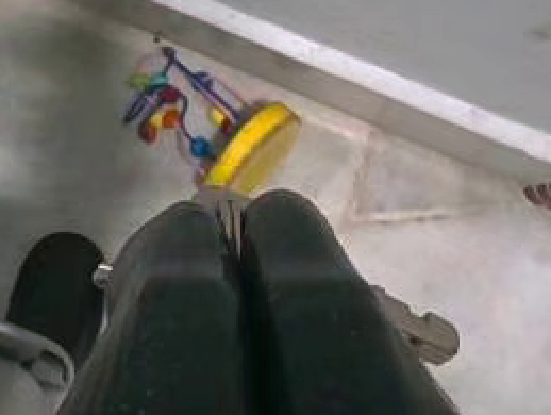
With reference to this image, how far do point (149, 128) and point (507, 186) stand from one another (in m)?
0.279

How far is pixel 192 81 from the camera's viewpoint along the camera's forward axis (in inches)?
25.39

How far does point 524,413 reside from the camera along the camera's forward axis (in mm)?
691

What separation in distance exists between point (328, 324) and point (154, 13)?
0.558 metres

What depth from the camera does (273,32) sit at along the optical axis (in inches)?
22.97

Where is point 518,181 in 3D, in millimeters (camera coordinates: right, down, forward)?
(180, -19, 682)

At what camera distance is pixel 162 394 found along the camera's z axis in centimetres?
6.2

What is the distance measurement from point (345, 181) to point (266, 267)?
598mm

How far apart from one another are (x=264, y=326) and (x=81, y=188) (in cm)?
58.8

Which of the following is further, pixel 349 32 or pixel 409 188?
pixel 409 188

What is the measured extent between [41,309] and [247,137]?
7.65 inches

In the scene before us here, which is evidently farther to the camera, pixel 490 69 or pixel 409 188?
pixel 409 188

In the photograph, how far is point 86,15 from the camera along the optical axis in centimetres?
64.7

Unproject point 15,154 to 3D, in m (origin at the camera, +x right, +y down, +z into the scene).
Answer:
(-0.199, -0.041, 0.636)

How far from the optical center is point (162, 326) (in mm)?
68

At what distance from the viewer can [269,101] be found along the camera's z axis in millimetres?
655

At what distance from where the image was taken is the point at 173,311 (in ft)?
0.228

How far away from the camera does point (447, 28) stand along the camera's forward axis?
0.492m

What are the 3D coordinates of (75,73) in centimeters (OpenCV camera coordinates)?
(-15.5, -10.3, 64.4)

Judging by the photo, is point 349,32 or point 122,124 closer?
point 349,32

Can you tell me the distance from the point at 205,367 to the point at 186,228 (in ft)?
0.075
